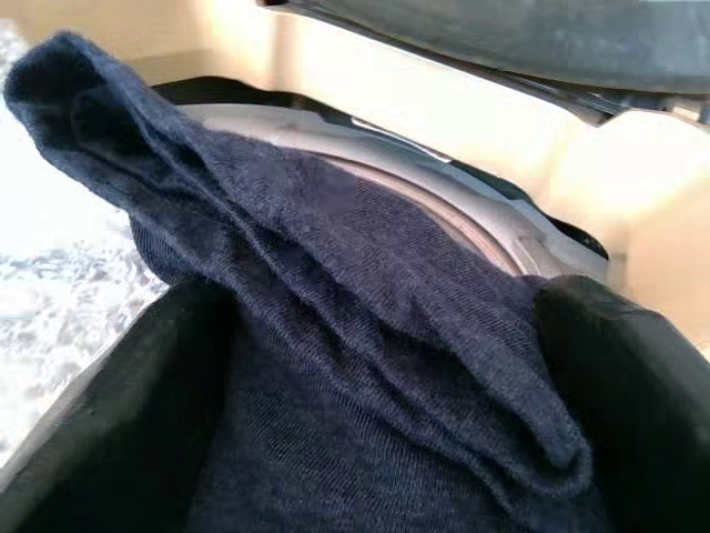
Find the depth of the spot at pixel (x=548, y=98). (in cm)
30.4 cm

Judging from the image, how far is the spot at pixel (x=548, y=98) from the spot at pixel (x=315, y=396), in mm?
295 mm

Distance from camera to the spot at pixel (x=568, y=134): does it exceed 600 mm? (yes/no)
no

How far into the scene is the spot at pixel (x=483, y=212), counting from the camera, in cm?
37.4 cm

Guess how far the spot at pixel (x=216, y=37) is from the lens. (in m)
0.386 m

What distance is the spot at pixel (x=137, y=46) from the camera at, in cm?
34.0 cm

